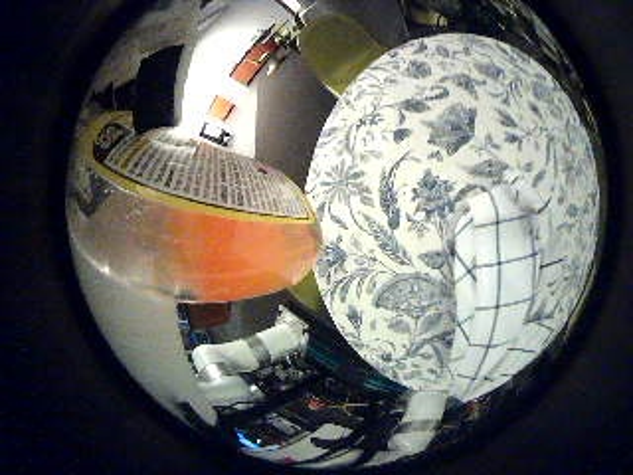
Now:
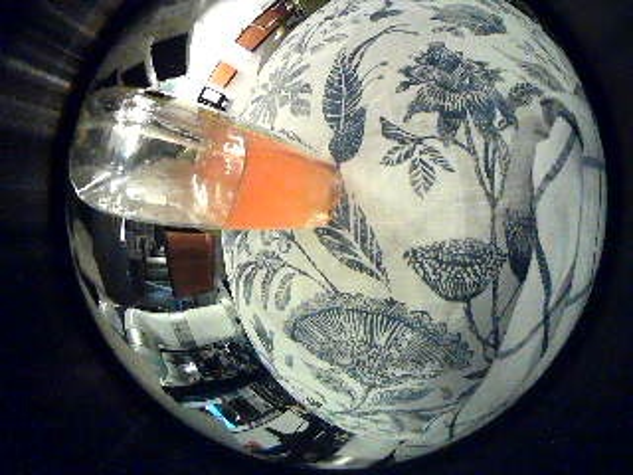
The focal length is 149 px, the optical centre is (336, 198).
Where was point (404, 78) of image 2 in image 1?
[413, 194]
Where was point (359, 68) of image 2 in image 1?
[394, 184]
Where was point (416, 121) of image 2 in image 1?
[418, 215]
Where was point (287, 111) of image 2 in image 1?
[358, 201]
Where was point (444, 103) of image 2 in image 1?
[427, 207]
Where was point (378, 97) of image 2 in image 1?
[404, 203]
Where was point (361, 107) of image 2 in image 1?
[397, 207]
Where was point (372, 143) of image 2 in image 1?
[404, 222]
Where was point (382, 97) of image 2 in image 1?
[406, 204]
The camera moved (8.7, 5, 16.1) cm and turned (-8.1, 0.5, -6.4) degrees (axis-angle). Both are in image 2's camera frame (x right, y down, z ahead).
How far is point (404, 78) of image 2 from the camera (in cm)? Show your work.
Match in image 1: (413, 194)
Lens distortion: too large to triangulate
Depth ≈ 7.2 cm
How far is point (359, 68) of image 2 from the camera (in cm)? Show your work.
Match in image 1: (394, 184)
Lens distortion: too large to triangulate
Depth ≈ 8.9 cm
